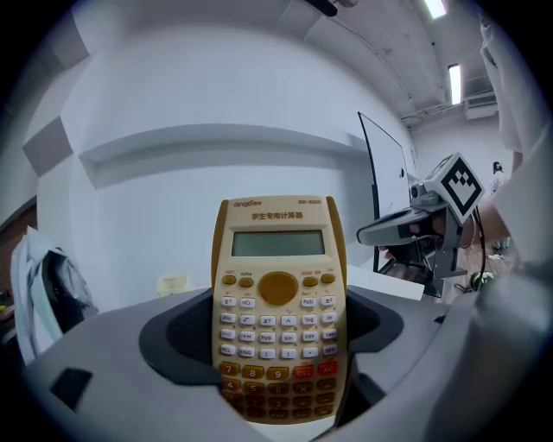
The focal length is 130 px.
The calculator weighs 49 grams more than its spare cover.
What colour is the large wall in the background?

The wall in the background is white.

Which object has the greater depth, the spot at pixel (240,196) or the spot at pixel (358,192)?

The spot at pixel (358,192)

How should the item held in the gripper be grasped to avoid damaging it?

Gently by its sides, without pressing the screen.

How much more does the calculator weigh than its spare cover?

It weighs 49 grams more than its spare cover.

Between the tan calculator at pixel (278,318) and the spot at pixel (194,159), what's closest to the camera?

The tan calculator at pixel (278,318)

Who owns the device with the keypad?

Can't tell from the photo.

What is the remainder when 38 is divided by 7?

The remainder is 3.

